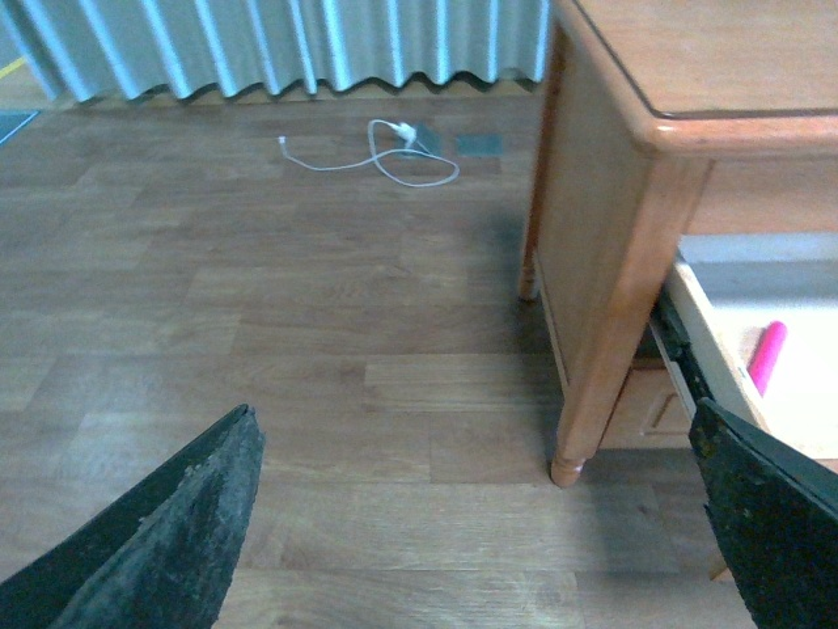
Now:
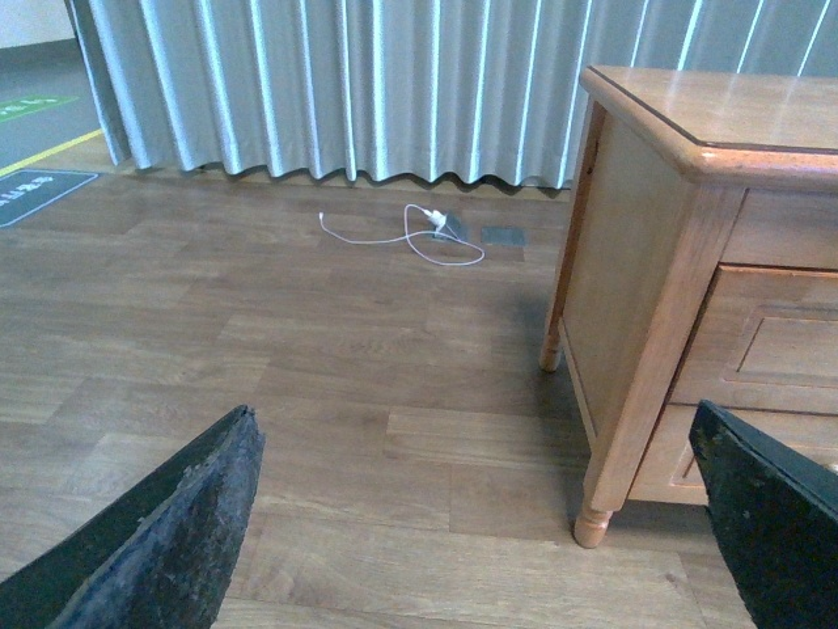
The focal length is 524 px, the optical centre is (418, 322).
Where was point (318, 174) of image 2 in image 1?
[275, 90]
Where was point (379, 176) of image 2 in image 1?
[341, 84]
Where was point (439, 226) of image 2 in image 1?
[408, 140]
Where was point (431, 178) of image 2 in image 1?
[397, 82]
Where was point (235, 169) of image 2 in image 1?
[183, 92]
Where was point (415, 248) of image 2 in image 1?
[385, 170]
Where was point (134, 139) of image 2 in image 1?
[65, 67]
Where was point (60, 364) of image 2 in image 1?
[29, 342]
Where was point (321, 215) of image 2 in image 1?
[282, 139]
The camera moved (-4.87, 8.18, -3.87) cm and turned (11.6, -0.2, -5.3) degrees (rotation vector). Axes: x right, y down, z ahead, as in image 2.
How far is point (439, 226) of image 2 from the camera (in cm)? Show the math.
In image 1: (408, 140)
Lens distortion: small
Without the rotation = (408, 140) rotated by (-11.6, 0.2, 5.3) degrees = (422, 252)
Disparity in y = 252 - 226 = 26 px
Pixels from centre = 252 - 322 = -70 px
Depth = (focal length * move down - pixels from centre * move ahead) / disparity = (524 * 8.18 - (-70) * (-3.87)) / 26 = (4286.32 - 270.9) / 26 = 4015.42 / 26 = 154.4 cm
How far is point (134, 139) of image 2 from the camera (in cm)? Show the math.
In image 1: (65, 67)
Lens distortion: small
Without the rotation = (65, 67) rotated by (-11.6, 0.2, 5.3) degrees = (113, 160)
Disparity in x = 113 - 134 = -21 px
Pixels from centre = 113 - 418 = -305 px
Depth = (focal length * move right - pixels from centre * move ahead) / disparity = (524 * (-4.87) - (-305) * (-3.87)) / (-21) = (-2551.88 - 1180.35) / (-21) = -3732.23 / (-21) = 177.7 cm
